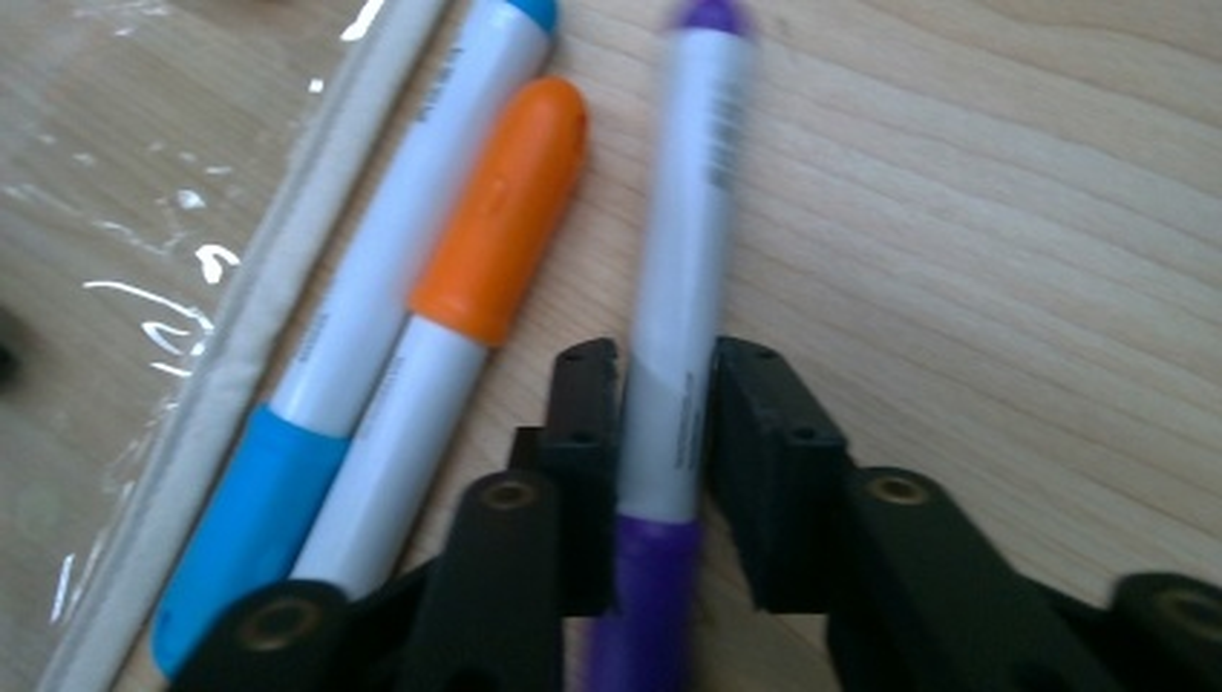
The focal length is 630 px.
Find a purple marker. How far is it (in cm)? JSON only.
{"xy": [678, 289], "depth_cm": 9.8}
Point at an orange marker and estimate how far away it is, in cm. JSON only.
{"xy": [491, 260], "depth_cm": 10.4}
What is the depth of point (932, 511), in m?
0.06
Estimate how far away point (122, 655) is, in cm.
11.6
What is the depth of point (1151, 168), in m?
0.11
